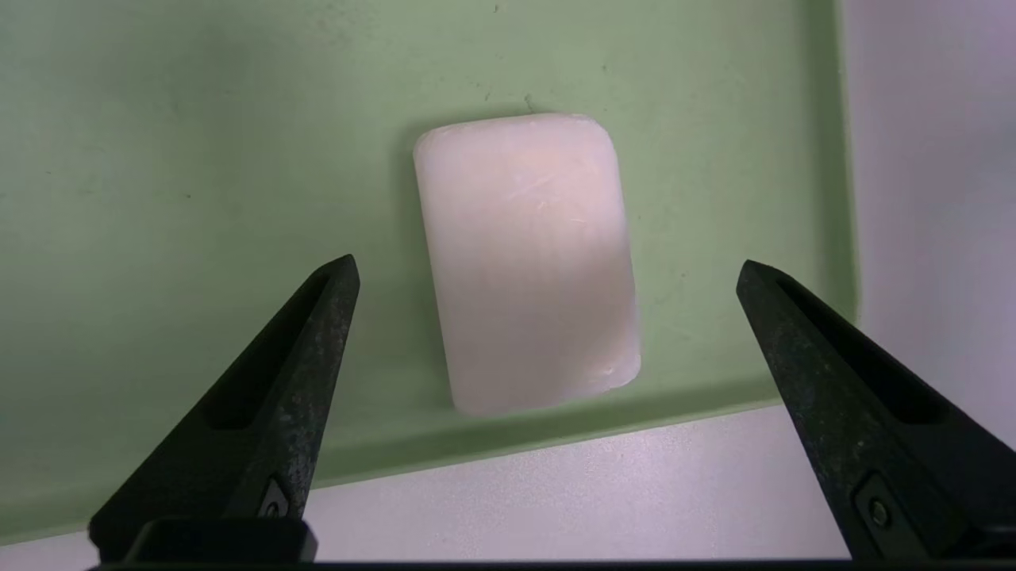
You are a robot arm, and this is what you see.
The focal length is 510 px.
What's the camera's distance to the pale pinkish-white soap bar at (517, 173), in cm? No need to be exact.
Somewhere near 15cm.
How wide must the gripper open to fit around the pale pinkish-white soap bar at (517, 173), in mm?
roughly 59mm
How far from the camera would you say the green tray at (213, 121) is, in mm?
The depth is 159mm.
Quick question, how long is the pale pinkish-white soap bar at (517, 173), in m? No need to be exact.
close to 0.09m
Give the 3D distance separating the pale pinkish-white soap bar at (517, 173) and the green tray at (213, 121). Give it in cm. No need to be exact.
10cm
